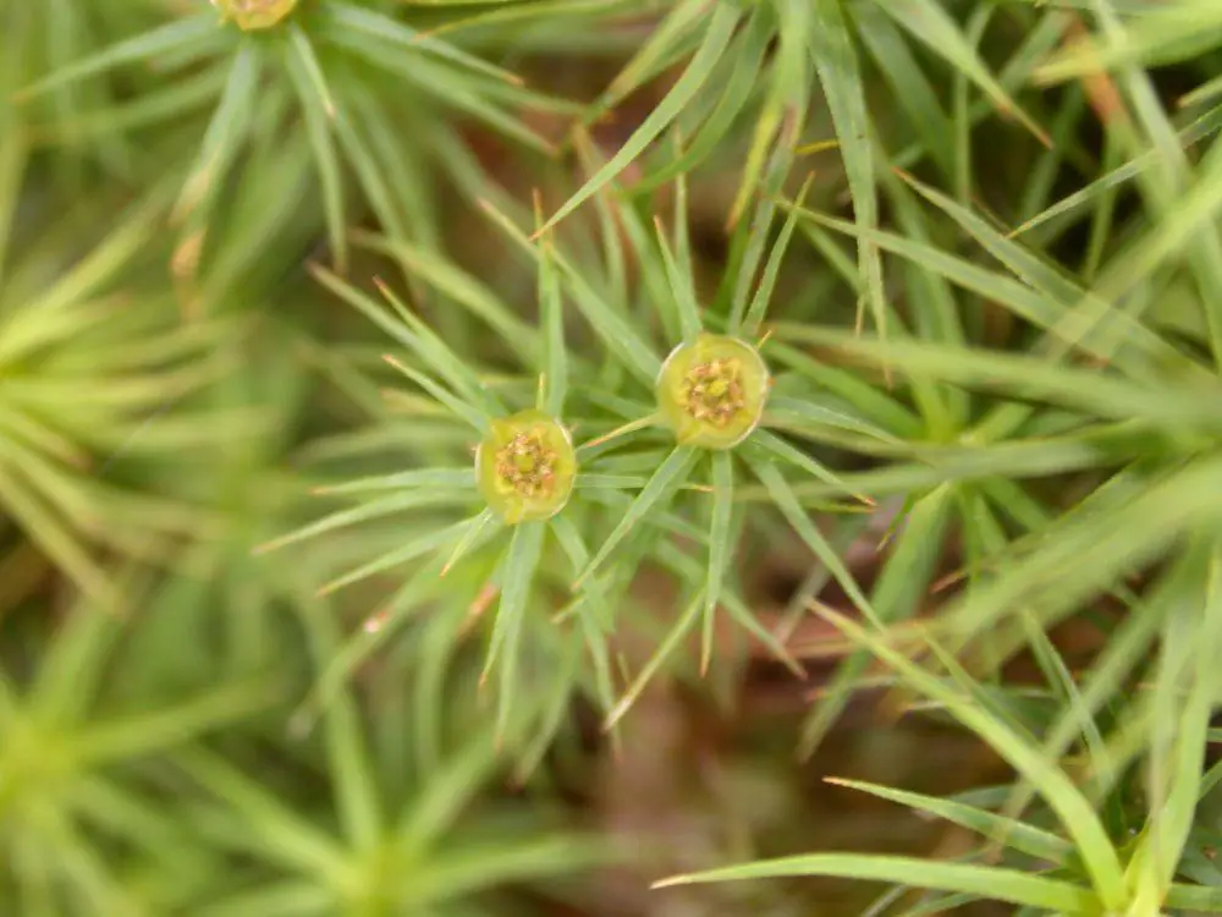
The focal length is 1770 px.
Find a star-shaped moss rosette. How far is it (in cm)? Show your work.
Pixel: (694, 412)
Endpoints: (628, 203), (782, 658)
Span in the image = sqrt((782 - 628)^2 + (658 - 203)^2) = 480 px
Real span ≈ 1.4 cm
Distance = focal length * real span / span in the image = 1770 * 1.4 / 480 = 5.2 cm
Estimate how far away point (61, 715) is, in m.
0.07
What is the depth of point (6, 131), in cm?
6.6
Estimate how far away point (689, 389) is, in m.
0.05
